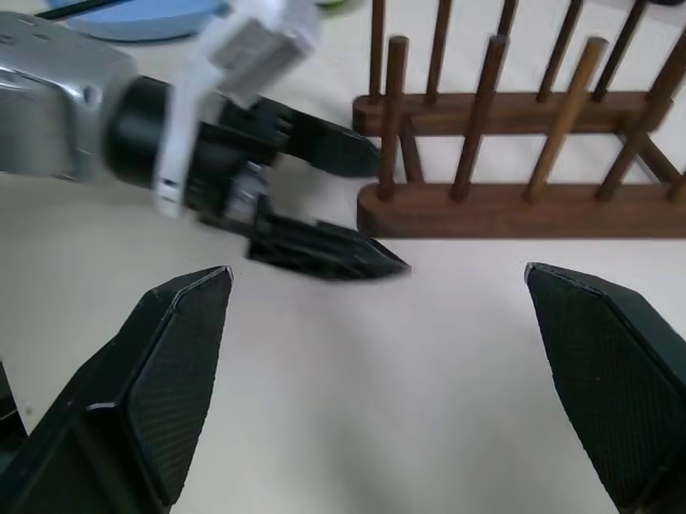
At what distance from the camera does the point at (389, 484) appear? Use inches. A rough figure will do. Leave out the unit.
6
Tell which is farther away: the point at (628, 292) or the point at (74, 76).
point at (74, 76)
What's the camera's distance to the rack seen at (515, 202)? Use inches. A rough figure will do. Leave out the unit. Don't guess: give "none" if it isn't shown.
9
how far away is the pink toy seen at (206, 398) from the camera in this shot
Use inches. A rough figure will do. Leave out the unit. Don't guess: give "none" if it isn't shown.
none
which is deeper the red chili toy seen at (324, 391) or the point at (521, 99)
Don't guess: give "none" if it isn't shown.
none
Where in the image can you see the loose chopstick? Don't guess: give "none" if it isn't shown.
none
